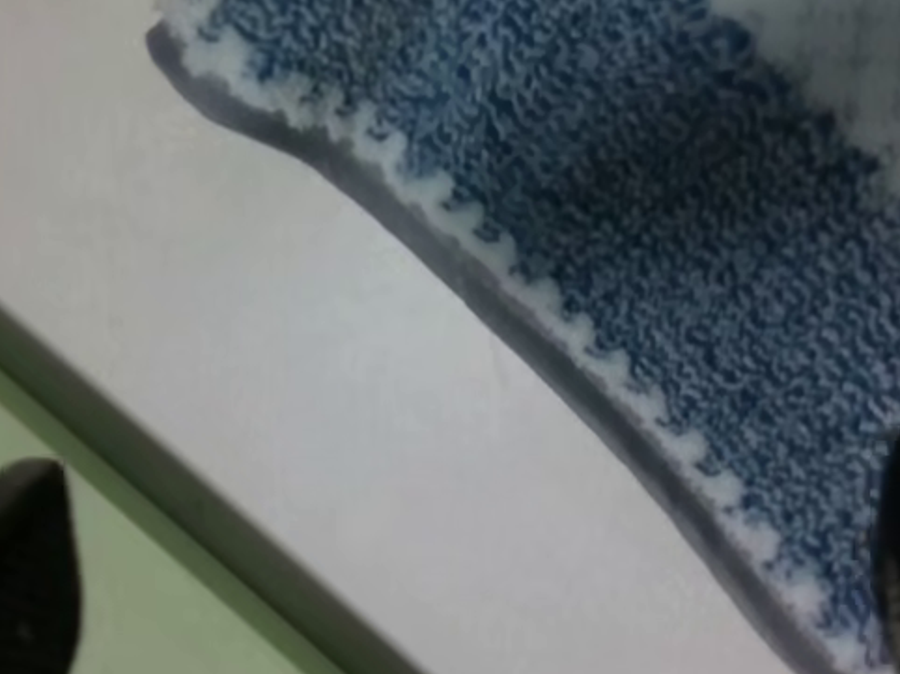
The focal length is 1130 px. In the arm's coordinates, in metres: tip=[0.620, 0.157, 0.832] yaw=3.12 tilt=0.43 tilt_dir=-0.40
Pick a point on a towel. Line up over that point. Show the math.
Towel: pixel (665, 68)
Where the gripper would land: (610, 347)
Error right in the image ≈ 0.005 m
Error up in the image ≈ 0.044 m
Image right, in the arm's axes = (cos(yaw), sin(yaw)) = (cos(3.12), sin(3.12)) = (-1.000, 0.022)
Image up, in the arm's axes = (-sin(yaw), cos(yaw)) = (-0.022, -1.000)
Move = error right × image right + error up × image up = 0.005 × (-1.000, 0.022) + 0.044 × (-0.022, -1.000) = (-0.006, -0.044) m
Goal = tip + move = (0.620, 0.157) + (-0.006, -0.044) = (0.614, 0.113) m
Length of the move = √((-0.006)² + (-0.044)²) = 0.044 m
Lined up to begin with (within 0.02 m)? 0.044 ≥ 0.02, so no
